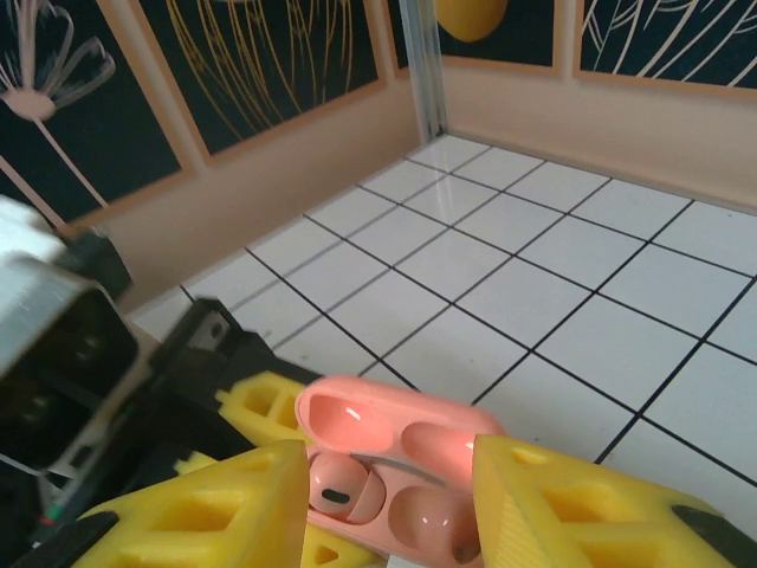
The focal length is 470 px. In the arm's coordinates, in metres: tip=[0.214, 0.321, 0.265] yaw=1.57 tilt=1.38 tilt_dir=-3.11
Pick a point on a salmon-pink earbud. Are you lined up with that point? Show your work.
Salmon-pink earbud: at (348, 491)
Going straight down, the gripper lands at: (416, 543)
Gap right in the image ≈ -0.015 m
Gap up in the image ≈ 0.008 m
Image right, in the arm's axes = (cos(yaw), sin(yaw)) = (cos(1.57), sin(1.57)) = (0.001, 1.000)
Image up, in the arm's axes = (-sin(yaw), cos(yaw)) = (-1.000, 0.001)
Move = gap right · image right + gap up · image up = -0.015 · (0.001, 1.000) + 0.008 · (-1.000, 0.001) = (-0.008, -0.015) m
Goal = tip + move = (0.214, 0.321) + (-0.008, -0.015) = (0.206, 0.306) m
Distance to move = √((-0.008)² + (-0.015)²) = 0.017 m
Lined up (within 0.02 m)? 0.017 < 0.02, so yes
